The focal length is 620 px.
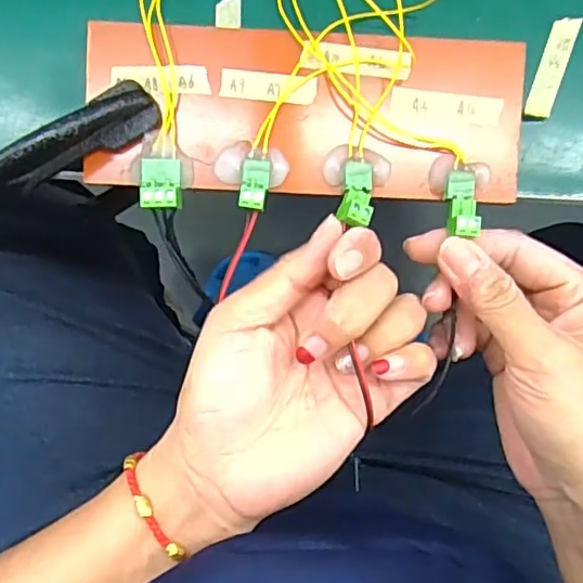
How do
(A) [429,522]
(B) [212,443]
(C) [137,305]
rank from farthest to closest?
(C) [137,305] → (A) [429,522] → (B) [212,443]

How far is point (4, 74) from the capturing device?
289 millimetres

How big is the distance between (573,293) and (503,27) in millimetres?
128

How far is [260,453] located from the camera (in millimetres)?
259

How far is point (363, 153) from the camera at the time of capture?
0.911ft

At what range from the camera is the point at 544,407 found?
251 mm

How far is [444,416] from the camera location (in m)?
0.494

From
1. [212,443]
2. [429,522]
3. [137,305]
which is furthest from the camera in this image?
[137,305]

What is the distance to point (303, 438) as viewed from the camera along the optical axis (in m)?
0.266

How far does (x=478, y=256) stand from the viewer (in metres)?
0.267

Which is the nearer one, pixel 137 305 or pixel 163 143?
pixel 163 143

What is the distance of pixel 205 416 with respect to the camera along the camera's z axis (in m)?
0.257

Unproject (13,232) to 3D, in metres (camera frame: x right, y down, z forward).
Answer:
(-0.194, -0.041, 0.431)

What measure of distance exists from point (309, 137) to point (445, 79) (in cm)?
7.1

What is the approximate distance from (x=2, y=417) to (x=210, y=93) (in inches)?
11.33

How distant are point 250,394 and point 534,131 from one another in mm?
181

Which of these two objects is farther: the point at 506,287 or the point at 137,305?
the point at 137,305

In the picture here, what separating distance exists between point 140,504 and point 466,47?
0.252m

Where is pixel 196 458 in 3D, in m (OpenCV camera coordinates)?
(-0.040, 0.070, 0.259)

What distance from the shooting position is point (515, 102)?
28.1cm

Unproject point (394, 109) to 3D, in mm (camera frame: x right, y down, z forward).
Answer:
(47, -82, 280)

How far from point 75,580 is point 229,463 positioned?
83 mm

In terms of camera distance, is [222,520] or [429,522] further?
[429,522]
